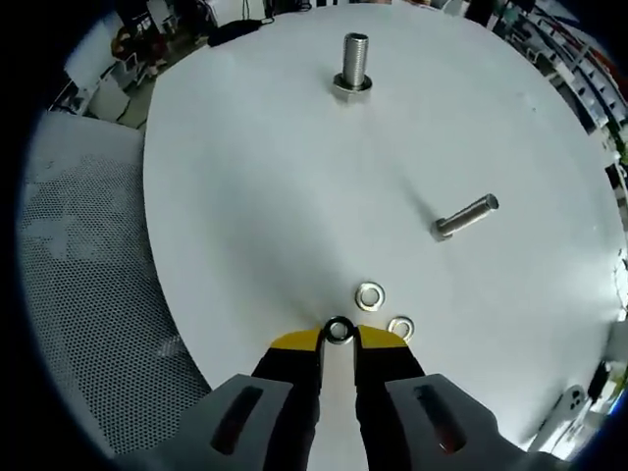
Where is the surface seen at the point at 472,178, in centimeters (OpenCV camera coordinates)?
(12.8, -5.2, 14.7)

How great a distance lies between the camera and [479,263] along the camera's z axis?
0.432 feet

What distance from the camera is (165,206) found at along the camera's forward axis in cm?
14.6

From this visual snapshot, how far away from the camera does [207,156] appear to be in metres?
0.155

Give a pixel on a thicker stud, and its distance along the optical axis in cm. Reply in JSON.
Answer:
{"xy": [353, 64], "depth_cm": 12.7}

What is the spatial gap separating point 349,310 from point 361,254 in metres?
0.038

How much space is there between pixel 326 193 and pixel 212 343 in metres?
0.142

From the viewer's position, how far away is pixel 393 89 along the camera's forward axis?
170 millimetres

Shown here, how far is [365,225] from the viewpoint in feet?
0.457

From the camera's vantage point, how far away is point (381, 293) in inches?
5.09

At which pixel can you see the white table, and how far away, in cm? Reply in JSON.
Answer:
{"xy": [245, 195], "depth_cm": 14.5}

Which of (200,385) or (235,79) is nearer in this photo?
(200,385)

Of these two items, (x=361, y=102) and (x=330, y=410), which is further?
(x=361, y=102)

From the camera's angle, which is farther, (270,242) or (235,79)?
(235,79)

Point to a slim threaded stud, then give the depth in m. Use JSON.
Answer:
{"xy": [466, 217], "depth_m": 0.100}

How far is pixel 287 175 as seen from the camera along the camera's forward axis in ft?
0.486

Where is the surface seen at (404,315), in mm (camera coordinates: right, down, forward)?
(51, 53, 126)

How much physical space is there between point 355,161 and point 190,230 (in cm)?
14.2

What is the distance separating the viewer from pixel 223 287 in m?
0.132

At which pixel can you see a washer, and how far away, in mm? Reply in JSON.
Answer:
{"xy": [340, 330], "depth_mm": 124}

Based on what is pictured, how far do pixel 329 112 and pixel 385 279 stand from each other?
0.147 m
